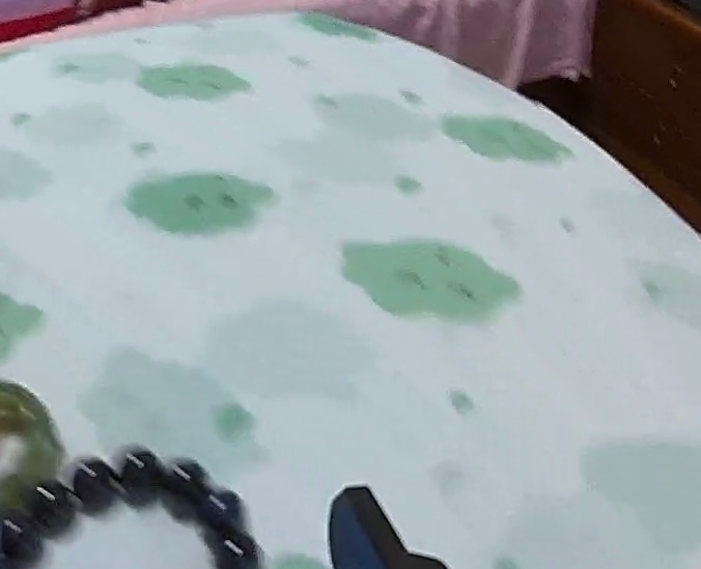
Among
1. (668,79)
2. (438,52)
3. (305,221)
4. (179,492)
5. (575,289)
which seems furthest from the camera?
(668,79)

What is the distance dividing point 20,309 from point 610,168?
11.62 inches

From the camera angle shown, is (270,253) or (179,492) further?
(270,253)

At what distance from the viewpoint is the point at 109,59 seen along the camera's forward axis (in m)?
0.377

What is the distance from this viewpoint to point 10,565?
0.146 meters

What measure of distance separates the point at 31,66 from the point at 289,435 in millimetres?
326

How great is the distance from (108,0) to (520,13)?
2.778 feet

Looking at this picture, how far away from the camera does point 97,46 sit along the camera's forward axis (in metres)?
0.392

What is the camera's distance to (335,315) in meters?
0.232

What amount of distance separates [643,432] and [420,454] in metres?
0.082

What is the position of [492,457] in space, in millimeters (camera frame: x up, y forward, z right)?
(-52, 192, 47)

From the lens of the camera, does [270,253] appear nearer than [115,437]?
No

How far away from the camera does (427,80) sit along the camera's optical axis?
1.223 ft

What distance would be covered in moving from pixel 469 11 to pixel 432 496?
1.176m

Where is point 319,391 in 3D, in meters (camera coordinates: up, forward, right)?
(-0.035, 0.206, -0.010)

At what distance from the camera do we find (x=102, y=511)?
0.540 ft

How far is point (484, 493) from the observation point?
0.597 ft

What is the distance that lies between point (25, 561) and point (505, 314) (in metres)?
0.185

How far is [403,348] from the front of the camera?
0.222 m

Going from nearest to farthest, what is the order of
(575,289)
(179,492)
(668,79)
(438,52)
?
(179,492), (575,289), (438,52), (668,79)

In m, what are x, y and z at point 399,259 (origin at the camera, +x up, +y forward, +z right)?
(0.010, 0.256, 0.020)

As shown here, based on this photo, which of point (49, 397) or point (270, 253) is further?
point (270, 253)

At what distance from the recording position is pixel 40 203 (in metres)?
0.268
